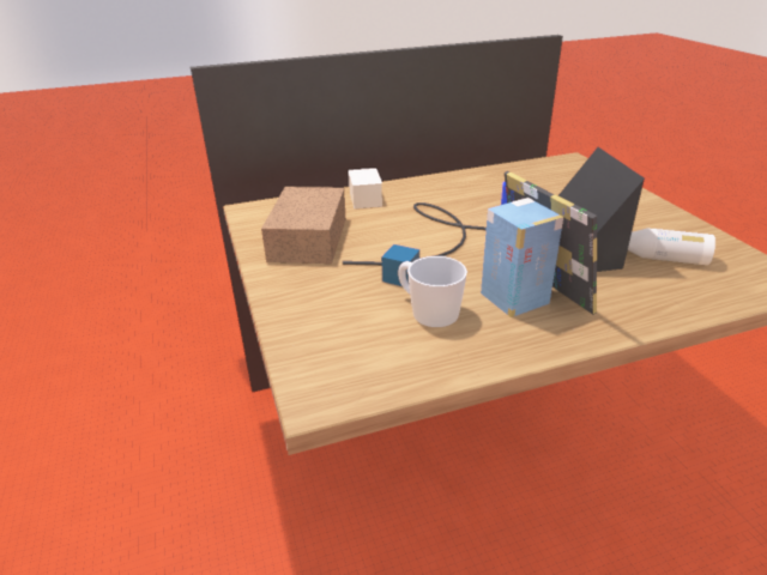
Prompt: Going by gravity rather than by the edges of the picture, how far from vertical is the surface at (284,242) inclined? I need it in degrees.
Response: 0 deg

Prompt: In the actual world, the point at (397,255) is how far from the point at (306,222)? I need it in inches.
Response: 6.6 in

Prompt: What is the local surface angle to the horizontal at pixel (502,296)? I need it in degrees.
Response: 90 deg

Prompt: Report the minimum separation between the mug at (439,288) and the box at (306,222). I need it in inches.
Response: 5.6 in

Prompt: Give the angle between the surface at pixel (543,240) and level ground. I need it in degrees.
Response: 90 deg

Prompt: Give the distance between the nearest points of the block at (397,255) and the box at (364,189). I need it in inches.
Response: 9.2 in

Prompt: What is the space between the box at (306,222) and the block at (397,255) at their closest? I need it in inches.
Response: 3.8 in

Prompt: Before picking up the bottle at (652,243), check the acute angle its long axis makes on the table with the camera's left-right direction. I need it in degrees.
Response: 16 deg

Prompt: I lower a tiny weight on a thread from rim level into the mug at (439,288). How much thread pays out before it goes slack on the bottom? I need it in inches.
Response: 2.7 in

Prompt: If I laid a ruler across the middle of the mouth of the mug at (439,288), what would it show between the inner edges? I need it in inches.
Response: 3.0 in

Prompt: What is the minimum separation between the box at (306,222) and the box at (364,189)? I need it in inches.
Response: 1.8 in

